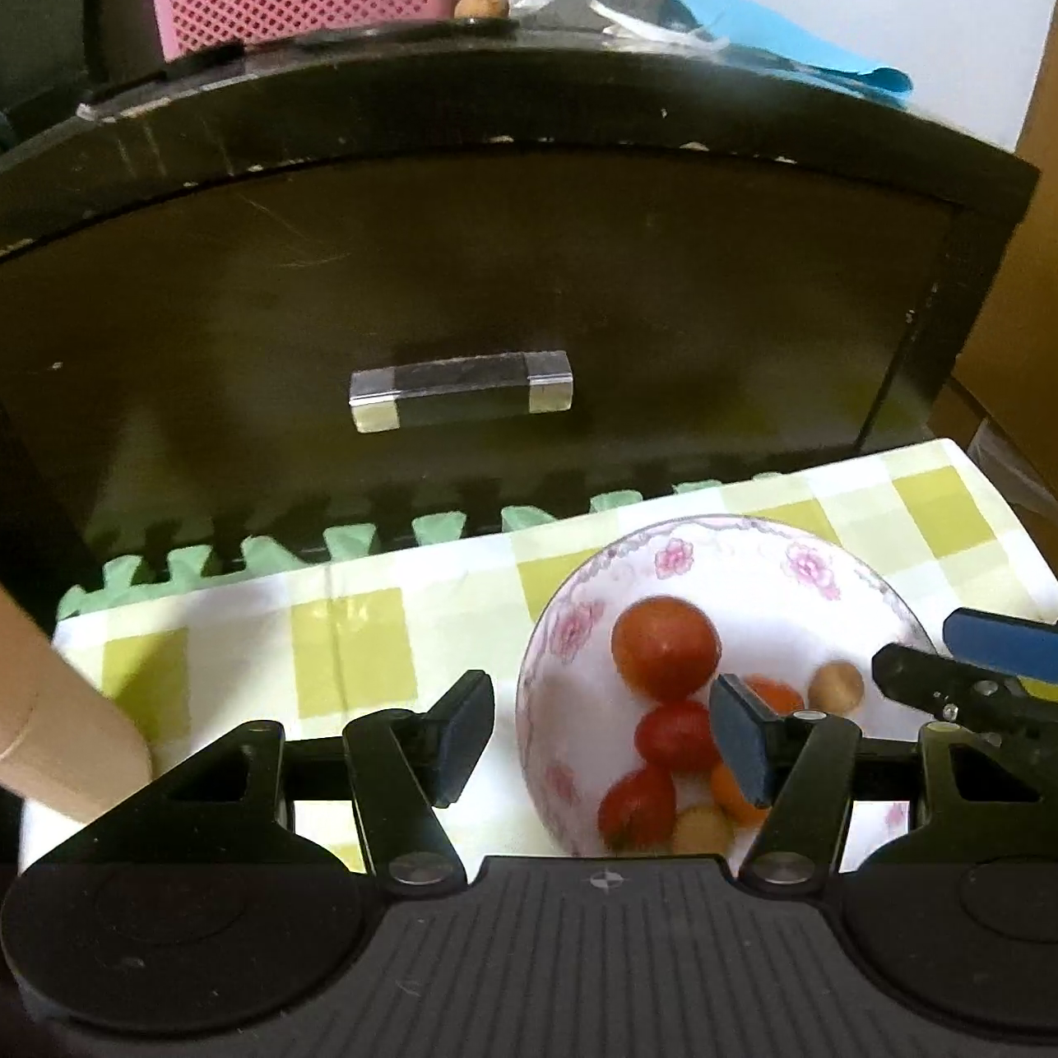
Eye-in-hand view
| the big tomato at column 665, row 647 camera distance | 23 cm |
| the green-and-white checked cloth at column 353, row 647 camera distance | 26 cm |
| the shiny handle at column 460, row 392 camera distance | 23 cm |
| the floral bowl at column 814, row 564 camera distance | 28 cm |
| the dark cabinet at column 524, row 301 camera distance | 23 cm |
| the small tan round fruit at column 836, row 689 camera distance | 24 cm |
